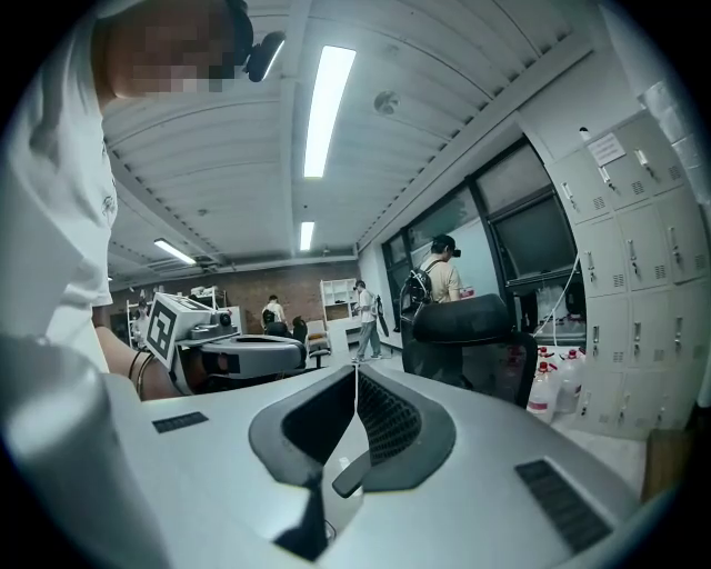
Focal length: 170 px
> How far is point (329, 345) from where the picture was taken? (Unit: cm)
Approx. 414.5 centimeters
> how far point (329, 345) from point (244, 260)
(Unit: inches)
Approx. 123.2 inches
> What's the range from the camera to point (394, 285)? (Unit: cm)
Approx. 401.1 centimeters
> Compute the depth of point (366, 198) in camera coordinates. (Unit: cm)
Approx. 266.2 centimeters
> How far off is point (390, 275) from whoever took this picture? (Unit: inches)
Approx. 161.2 inches
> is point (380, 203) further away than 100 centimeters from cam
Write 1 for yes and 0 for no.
1
